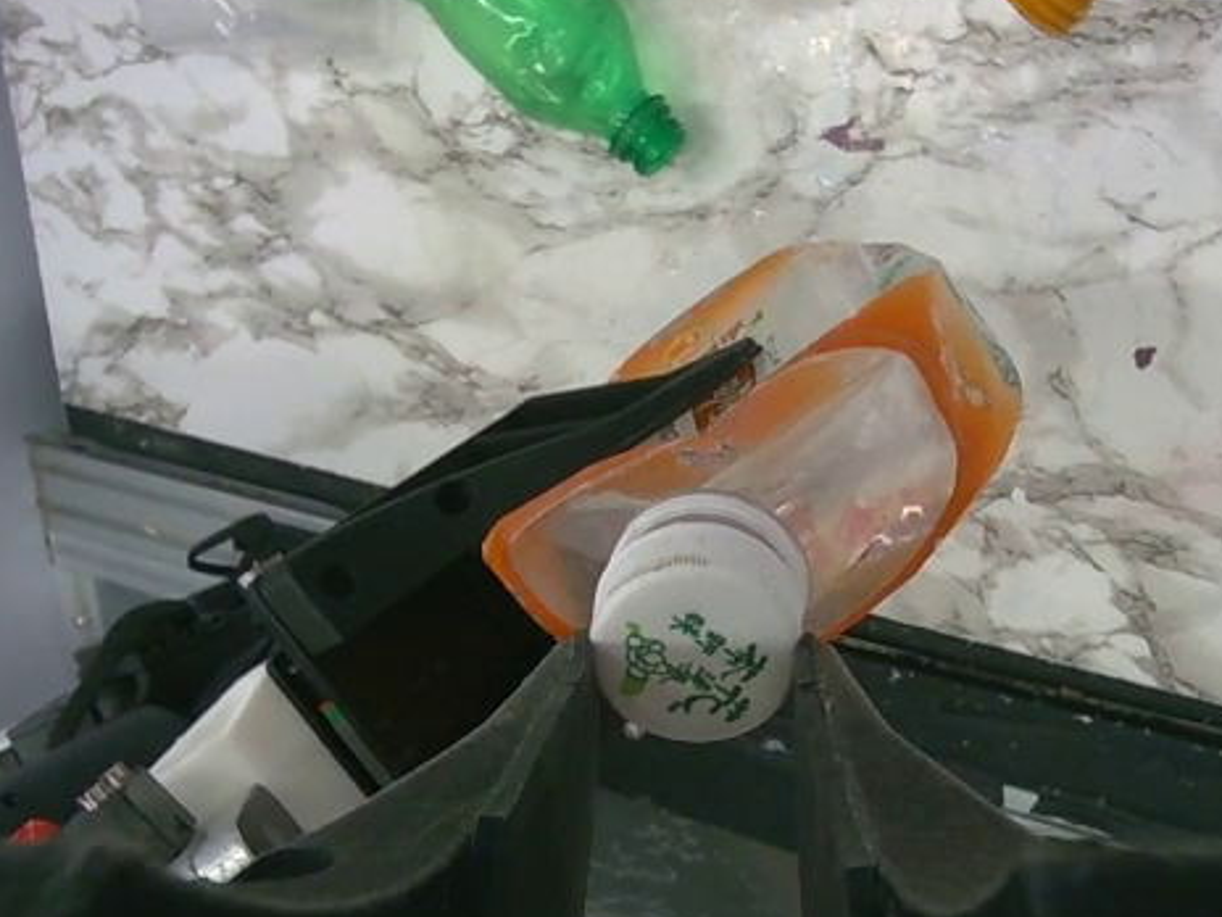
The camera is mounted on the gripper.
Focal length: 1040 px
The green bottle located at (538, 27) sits 40.4 centimeters from the camera.
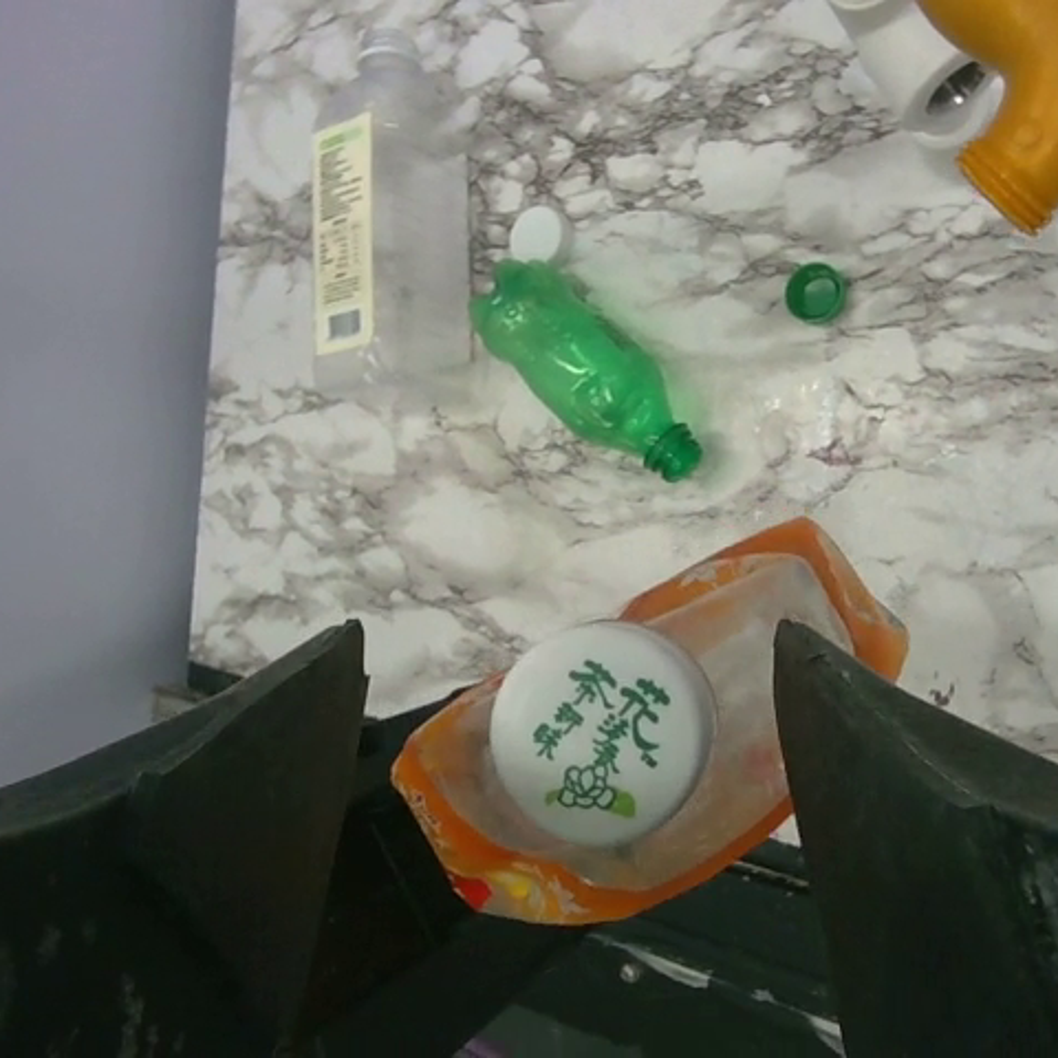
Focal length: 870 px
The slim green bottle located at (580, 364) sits 46.7 centimeters from the camera.
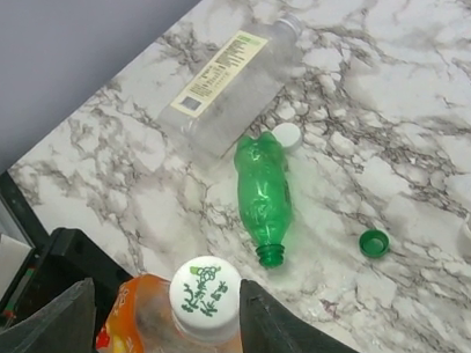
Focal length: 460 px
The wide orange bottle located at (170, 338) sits 20.8 centimeters from the camera.
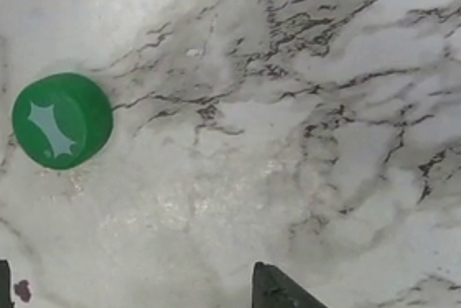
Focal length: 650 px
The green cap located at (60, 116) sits 19.6 centimeters from the camera.
